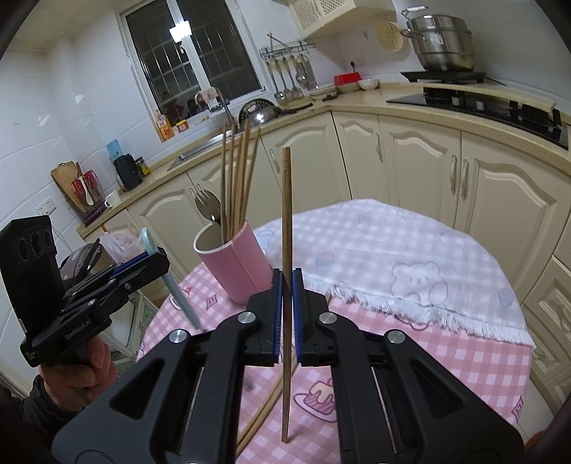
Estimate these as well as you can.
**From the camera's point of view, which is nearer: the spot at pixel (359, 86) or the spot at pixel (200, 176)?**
spot at pixel (200, 176)

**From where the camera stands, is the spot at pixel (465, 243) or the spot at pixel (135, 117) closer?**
spot at pixel (465, 243)

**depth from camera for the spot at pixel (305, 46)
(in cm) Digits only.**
135

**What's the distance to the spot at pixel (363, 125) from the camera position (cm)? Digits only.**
92

